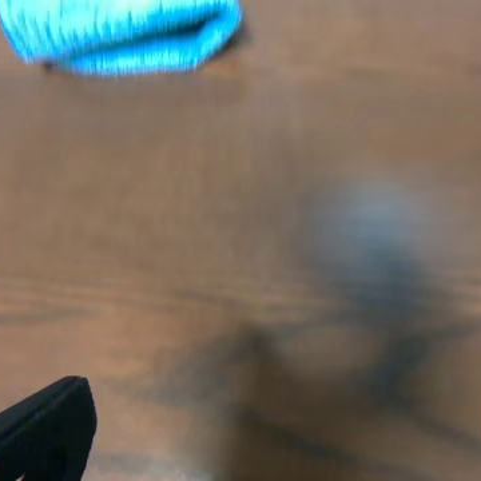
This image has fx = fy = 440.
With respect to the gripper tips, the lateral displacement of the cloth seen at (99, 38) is 12.3 centimeters to the left.
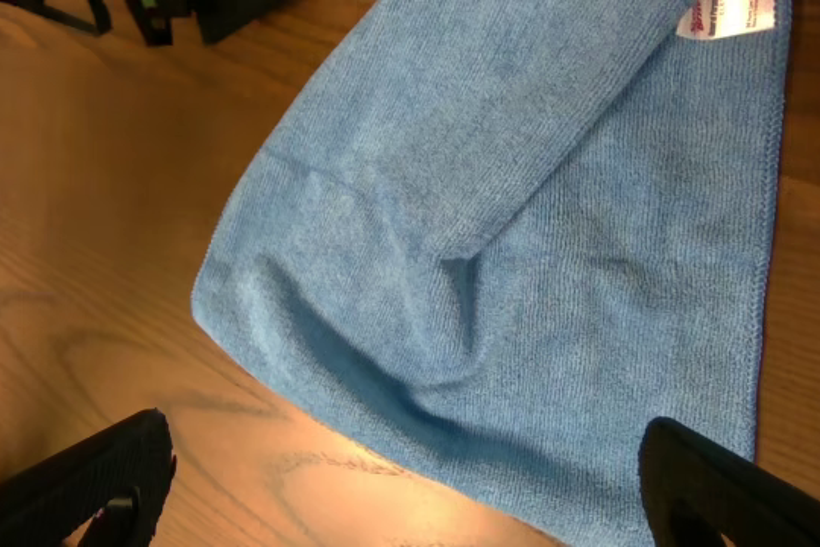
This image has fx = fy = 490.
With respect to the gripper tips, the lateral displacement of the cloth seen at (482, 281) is 4.0 centimeters to the right.
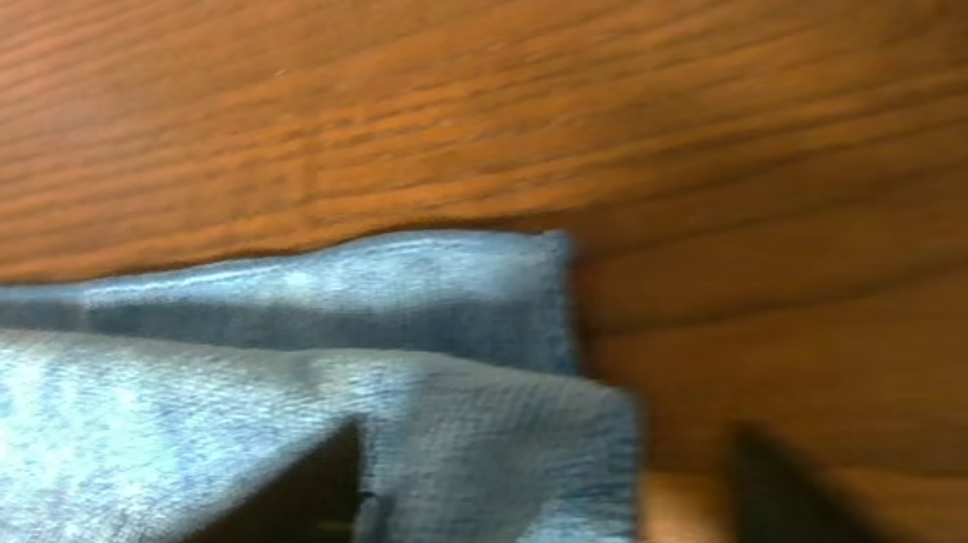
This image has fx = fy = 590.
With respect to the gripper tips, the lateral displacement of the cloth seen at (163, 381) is 9.6 centimeters to the left.
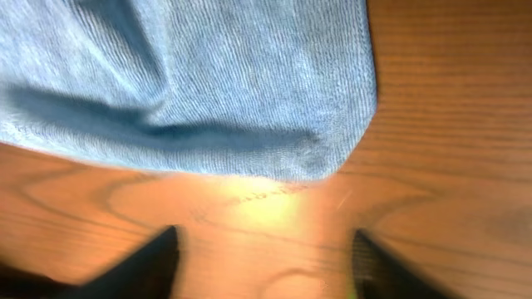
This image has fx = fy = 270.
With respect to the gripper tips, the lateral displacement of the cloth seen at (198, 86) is 4.2 centimeters to the left.
